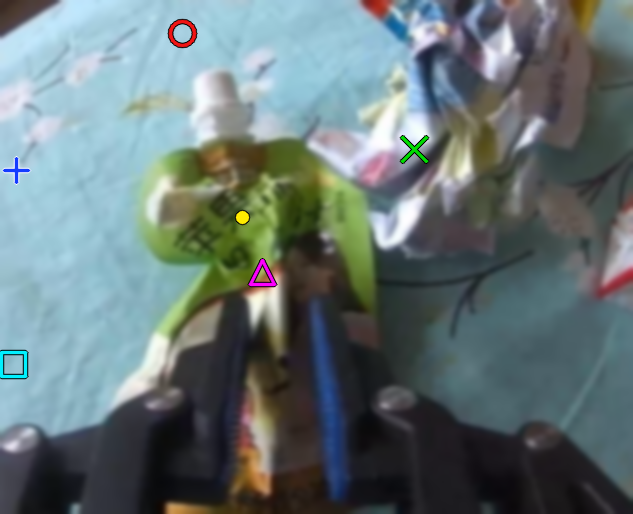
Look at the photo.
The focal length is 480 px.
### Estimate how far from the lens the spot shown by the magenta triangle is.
139 mm

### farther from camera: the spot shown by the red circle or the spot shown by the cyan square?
The spot shown by the red circle

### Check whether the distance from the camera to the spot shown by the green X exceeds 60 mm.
Yes

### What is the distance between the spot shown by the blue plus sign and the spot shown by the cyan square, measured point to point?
90 mm

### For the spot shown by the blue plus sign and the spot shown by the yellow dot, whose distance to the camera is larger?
The spot shown by the blue plus sign

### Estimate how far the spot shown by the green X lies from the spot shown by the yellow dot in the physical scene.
54 mm

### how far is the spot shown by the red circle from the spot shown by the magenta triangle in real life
145 mm

